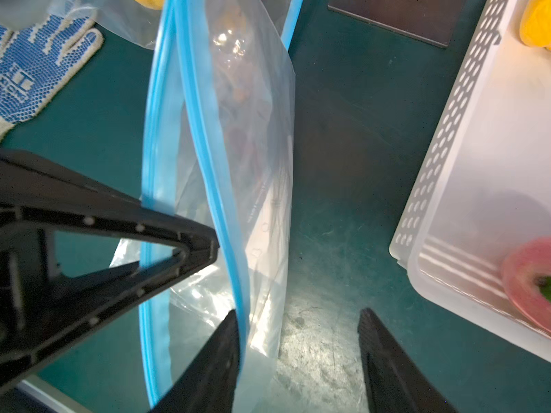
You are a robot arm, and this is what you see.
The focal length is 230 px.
Operator: What's the range from the camera to point (156,75) in centimeters? Leave out the unit.
Robot: 8.6
Operator: At what distance from the camera does the pink peach at (544,260) appear in centimeters? Leave out the unit.
Robot: 17.5
Operator: What's the distance to point (490,242) from the camera position in centimeters? Leave out the unit.
Robot: 21.1
Operator: Say how far point (46,331) is from the pink peach at (544,260). Give it in centimeters. Leave out the unit.
Robot: 31.2
Operator: What is the direct line distance between point (490,242) and point (56,394) in centimeters? Leave out the unit.
Robot: 48.0
Operator: How far is point (46,331) from where the picture was taken in centimeters? Leave out the unit.
Robot: 8.6
